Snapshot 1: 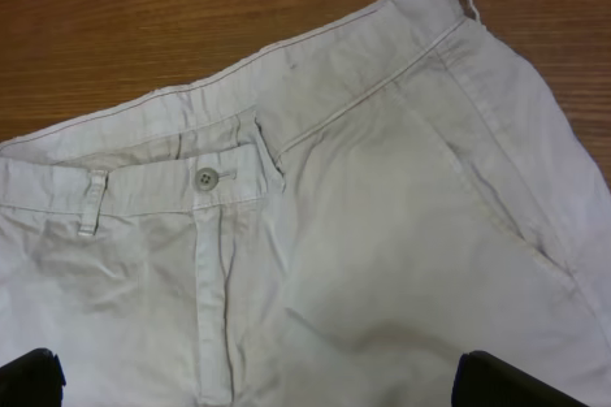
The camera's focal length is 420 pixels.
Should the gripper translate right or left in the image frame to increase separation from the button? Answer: right
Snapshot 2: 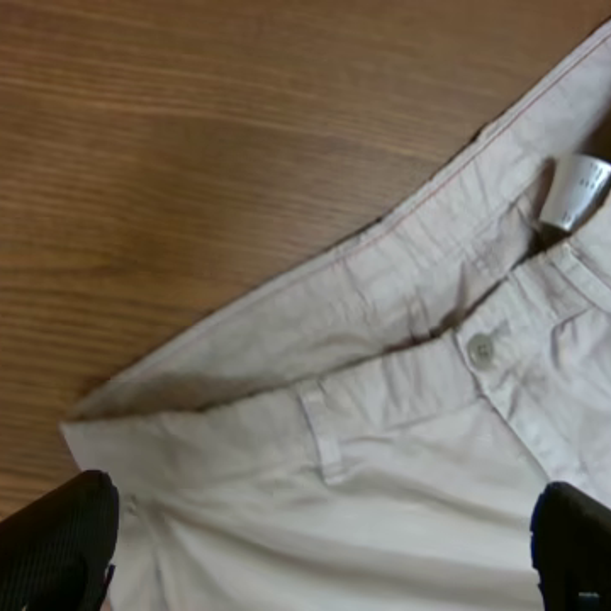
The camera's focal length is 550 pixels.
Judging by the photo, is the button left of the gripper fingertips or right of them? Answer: right
